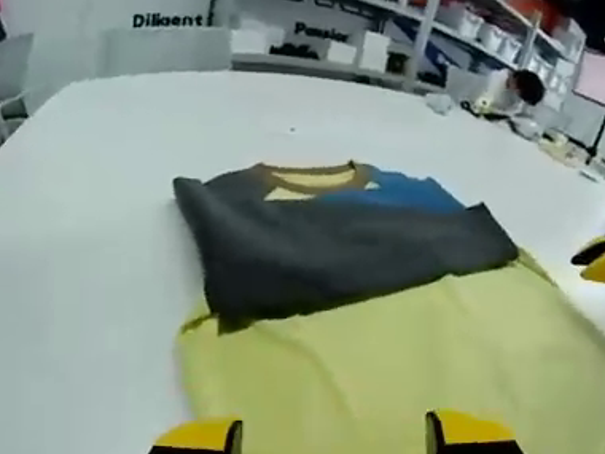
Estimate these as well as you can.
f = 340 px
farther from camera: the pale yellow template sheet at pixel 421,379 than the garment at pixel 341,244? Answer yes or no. No
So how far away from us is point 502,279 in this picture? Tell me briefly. Close to 27.3 cm.
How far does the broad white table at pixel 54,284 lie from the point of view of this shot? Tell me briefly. I'd say 18.9 cm.
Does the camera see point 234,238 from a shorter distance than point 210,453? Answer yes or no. No
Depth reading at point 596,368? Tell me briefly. Close to 18.8 cm.
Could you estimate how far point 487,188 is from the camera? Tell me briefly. It's roughly 48.7 cm from the lens.
